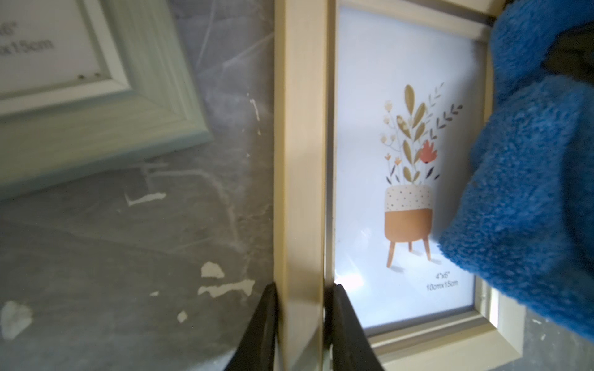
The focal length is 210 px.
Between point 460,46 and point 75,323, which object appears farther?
point 460,46

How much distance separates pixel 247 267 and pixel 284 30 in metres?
0.09

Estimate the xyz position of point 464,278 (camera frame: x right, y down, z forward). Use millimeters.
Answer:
(100, 56, 125)

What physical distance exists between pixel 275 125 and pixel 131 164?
0.05 m

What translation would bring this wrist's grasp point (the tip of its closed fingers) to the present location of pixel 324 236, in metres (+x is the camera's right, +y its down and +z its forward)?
(0.011, -0.028, -0.007)

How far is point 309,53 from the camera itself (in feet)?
0.26

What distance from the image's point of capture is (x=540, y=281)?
0.263 ft

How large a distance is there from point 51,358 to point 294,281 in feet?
0.29

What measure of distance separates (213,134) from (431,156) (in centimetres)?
10.9

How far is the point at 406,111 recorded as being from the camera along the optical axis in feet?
0.35

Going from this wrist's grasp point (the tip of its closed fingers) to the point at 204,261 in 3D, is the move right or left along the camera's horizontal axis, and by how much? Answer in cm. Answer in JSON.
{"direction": "left", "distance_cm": 3.7}

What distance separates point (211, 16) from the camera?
0.252 feet

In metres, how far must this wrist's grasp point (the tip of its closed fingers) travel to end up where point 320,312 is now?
0.01

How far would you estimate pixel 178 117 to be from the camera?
0.246 feet

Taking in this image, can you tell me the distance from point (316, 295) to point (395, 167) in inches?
2.74

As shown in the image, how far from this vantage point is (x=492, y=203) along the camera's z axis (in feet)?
0.31

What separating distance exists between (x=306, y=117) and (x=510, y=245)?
10.4 centimetres

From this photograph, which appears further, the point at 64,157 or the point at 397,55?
the point at 397,55

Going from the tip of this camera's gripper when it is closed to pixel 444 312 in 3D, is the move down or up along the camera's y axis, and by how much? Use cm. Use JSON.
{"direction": "down", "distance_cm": 2.3}

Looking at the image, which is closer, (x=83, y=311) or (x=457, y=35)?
(x=83, y=311)

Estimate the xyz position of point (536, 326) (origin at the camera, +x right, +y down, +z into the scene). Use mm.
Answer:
(168, 96, 145)

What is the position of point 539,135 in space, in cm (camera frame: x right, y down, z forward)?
(9.6, -1.7, 8.3)

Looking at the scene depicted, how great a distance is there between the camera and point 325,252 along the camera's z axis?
0.09 m

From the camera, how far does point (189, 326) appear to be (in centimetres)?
8.2

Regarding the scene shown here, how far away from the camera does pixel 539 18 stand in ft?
0.29
